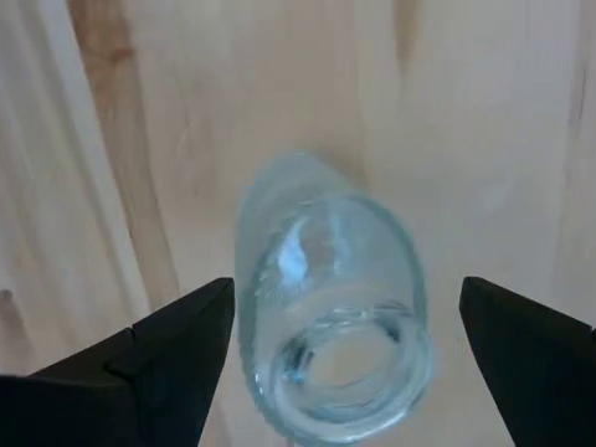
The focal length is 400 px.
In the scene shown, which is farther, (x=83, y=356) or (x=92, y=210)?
(x=92, y=210)

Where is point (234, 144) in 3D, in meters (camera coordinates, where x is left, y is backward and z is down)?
(0.022, -0.143, -0.028)

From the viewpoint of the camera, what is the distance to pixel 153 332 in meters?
0.07

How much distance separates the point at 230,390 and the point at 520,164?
156 mm

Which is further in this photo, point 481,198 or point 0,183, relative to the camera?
point 481,198

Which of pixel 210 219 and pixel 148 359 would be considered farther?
pixel 210 219

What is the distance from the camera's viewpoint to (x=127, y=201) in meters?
0.14

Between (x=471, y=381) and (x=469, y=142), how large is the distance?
0.12 m

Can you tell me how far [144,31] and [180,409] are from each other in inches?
4.41

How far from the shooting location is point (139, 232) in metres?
0.15

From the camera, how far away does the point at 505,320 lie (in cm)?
8.2

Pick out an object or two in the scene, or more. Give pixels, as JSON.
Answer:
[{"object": "lone clear vase", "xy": [333, 316]}]

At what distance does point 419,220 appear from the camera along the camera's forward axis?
6.44 inches

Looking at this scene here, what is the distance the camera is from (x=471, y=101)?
152 millimetres

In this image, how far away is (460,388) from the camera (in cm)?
19.6

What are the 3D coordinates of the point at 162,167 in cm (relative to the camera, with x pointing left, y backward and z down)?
(4.7, -14.2, -2.0)

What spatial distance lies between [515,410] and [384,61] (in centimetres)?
11.6

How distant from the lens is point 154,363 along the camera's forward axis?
0.209 feet
